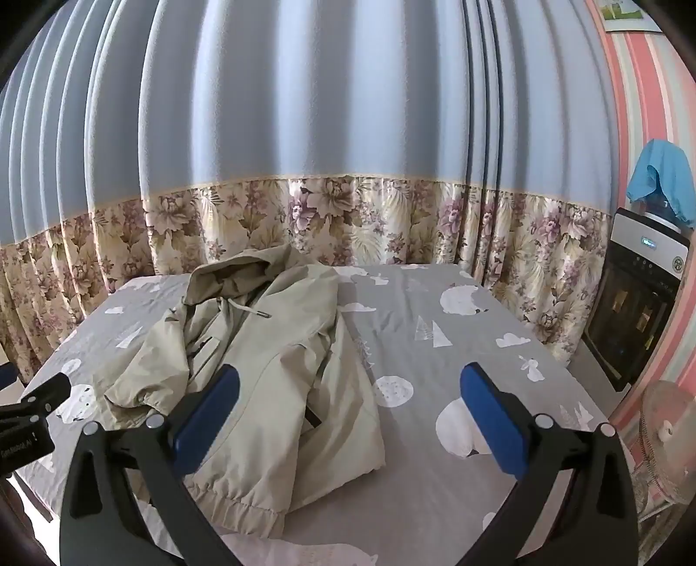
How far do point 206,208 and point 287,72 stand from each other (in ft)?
1.42

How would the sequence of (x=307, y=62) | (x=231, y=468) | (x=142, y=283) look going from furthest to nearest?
(x=142, y=283) > (x=307, y=62) > (x=231, y=468)

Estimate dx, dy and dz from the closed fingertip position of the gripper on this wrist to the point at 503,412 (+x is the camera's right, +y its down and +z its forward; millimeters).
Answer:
(49, 5, -60)

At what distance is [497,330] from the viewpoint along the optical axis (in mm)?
443

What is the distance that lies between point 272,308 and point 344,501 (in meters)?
0.31

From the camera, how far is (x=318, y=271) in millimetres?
585

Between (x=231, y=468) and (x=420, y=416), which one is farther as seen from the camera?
(x=420, y=416)

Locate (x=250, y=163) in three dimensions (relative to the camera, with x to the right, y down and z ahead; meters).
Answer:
(-0.270, -0.338, 0.648)

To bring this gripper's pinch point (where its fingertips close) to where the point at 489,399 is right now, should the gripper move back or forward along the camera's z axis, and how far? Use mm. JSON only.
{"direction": "back", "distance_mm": 49}

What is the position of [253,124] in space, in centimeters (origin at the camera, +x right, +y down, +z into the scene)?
(-26.1, -44.3, 60.2)

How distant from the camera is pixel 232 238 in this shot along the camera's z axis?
2.233 ft

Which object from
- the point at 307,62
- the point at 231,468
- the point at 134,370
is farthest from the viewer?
the point at 307,62

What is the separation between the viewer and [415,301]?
1.800ft

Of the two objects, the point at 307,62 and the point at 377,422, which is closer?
the point at 377,422

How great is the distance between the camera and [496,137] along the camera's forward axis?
61.7 centimetres

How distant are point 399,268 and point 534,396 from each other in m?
0.48

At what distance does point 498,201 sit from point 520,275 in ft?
0.92

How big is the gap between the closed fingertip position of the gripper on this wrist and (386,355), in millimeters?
280

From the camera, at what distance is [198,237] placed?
29.21 inches

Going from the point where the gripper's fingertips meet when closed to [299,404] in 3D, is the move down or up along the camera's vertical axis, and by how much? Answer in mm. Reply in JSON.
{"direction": "down", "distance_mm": 78}

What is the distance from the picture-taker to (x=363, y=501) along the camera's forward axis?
0.19 m

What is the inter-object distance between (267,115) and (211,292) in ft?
1.67

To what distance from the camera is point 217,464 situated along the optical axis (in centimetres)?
19.5

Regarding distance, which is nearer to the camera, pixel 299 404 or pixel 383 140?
pixel 299 404

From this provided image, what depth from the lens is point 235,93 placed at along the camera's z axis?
526mm

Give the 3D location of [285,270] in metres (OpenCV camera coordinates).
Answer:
(-0.144, -0.037, 0.594)

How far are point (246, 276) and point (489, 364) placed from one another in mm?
489
